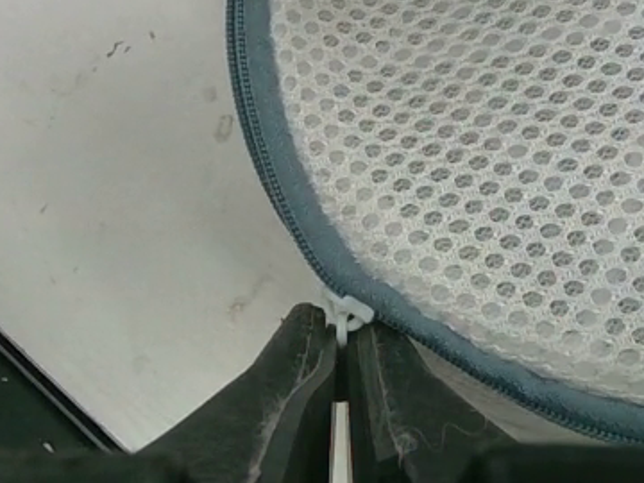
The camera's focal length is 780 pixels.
viewer distance to the spot at x=308, y=151 ... 13.4 centimetres
depth to the spot at x=90, y=251 ... 28.8 centimetres
the spot at x=605, y=238 depth ... 12.9 centimetres
the spot at x=108, y=419 distance from viewpoint ... 26.4 centimetres
